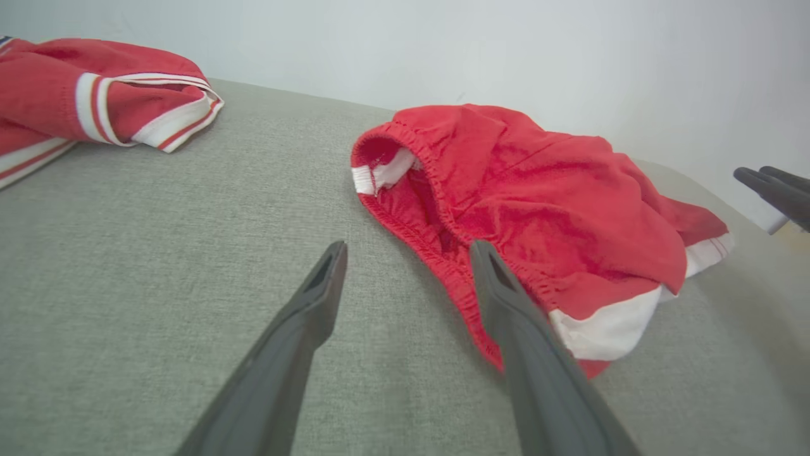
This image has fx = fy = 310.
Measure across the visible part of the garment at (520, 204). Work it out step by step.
Physical size ≈ 20.4 cm
Edges: (423, 107), (644, 329)
Apparent size = √((644 - 423)² + (329 - 107)²) = 313 px
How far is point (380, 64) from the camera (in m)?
0.545
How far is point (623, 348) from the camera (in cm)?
17.2
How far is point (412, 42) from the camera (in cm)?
53.0
